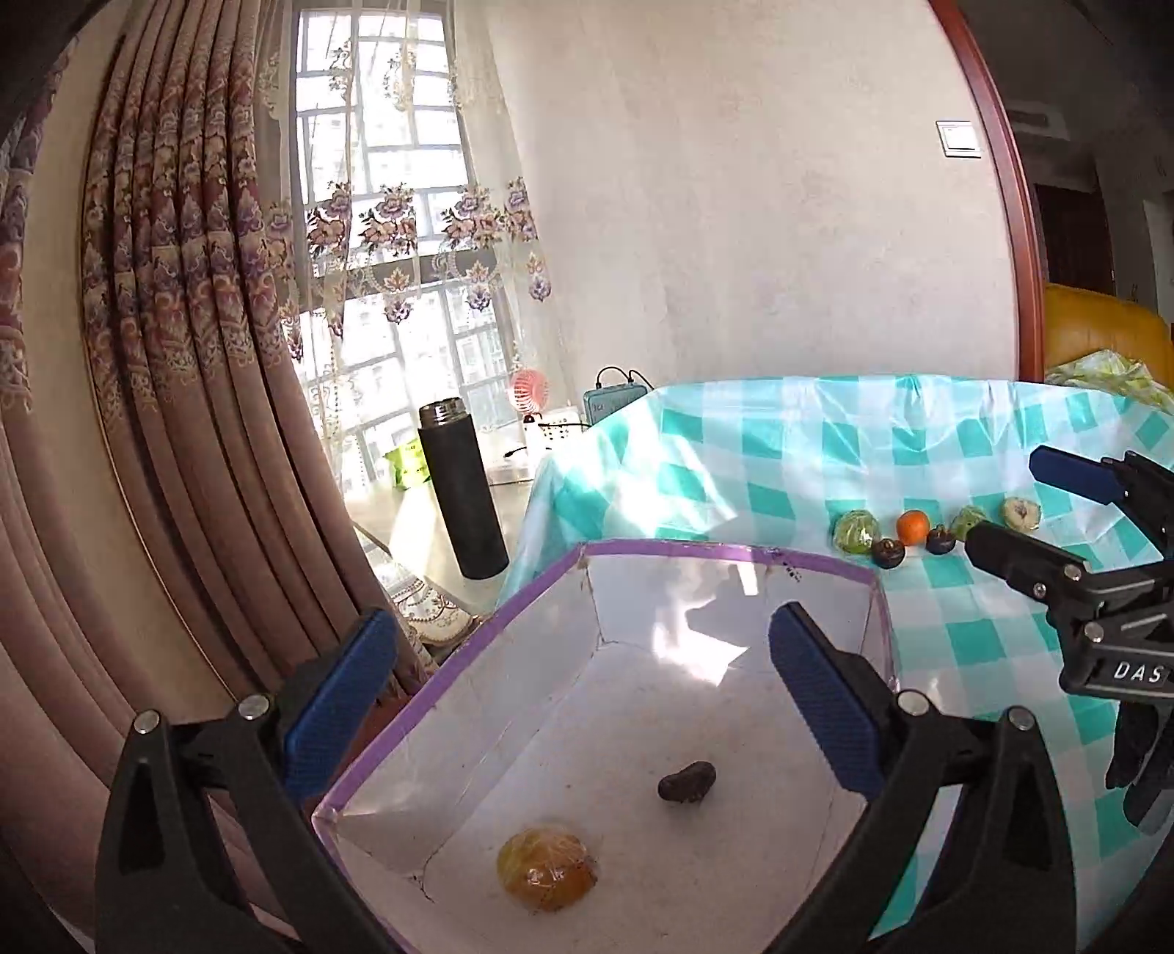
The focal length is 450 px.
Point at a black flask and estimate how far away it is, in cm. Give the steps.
Position in the image: (461, 487)
Endpoints: (436, 496), (488, 483)
Size in the image = sqrt((488 - 436)^2 + (496 - 483)^2) = 54 px
Actual size: about 6.3 cm
Distance from the camera = focal length * actual size / size in the image = 450 * 6.3 / 54 = 52.5 cm
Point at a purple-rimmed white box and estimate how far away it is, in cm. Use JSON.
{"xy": [734, 551], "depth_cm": 32.7}
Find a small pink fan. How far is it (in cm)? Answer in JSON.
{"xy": [529, 390], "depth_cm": 87.4}
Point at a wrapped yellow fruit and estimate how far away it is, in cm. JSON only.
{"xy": [547, 867], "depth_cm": 19.6}
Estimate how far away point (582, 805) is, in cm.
26.3
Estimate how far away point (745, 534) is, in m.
0.458
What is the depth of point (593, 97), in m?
0.783
